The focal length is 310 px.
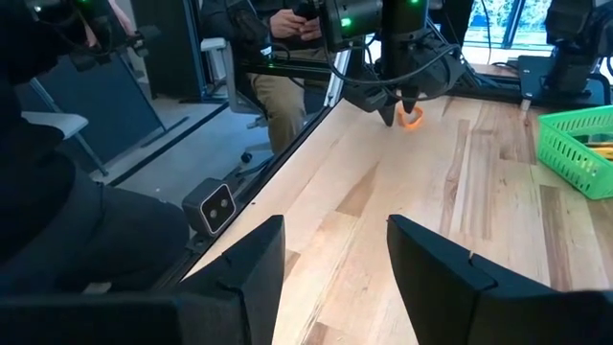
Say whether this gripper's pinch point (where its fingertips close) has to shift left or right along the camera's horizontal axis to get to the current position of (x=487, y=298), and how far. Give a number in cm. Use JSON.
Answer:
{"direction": "right", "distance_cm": 2.1}

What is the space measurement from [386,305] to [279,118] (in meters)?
1.14

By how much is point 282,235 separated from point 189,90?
9.738 ft

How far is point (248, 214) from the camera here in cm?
37.1

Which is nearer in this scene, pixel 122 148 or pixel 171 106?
pixel 122 148

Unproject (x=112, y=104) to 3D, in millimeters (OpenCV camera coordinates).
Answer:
(-1296, -439, 1997)

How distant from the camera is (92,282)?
0.63 metres

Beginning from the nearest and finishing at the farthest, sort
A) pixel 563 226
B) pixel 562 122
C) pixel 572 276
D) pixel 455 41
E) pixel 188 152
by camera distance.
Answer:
pixel 572 276
pixel 563 226
pixel 562 122
pixel 455 41
pixel 188 152

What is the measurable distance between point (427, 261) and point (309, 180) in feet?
1.10

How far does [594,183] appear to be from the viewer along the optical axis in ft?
1.10

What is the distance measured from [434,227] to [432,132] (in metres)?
0.20

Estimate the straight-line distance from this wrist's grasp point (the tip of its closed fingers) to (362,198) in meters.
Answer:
0.27

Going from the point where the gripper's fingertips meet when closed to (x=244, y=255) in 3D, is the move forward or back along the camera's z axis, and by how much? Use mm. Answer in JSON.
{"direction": "back", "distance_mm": 37}

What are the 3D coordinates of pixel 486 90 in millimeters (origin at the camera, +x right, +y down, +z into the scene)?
(312, -147, 552)

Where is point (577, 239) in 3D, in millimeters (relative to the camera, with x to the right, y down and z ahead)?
(266, 67, 309)

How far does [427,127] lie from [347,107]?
15.0 centimetres

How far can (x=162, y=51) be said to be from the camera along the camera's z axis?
261.5cm

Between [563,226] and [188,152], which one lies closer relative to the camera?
[563,226]

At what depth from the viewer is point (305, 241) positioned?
332 mm

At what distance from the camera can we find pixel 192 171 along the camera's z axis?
188.4cm

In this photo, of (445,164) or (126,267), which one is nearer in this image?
(445,164)

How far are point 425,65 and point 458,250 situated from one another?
37.0 centimetres

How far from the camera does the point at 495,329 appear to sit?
0.177ft

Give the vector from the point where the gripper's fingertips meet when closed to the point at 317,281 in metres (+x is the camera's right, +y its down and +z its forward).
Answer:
(-0.005, 0.084, 0.184)

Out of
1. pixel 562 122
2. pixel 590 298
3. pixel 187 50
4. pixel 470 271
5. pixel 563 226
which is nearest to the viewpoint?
pixel 590 298

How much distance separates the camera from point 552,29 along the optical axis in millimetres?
468

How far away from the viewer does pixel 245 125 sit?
2.29m
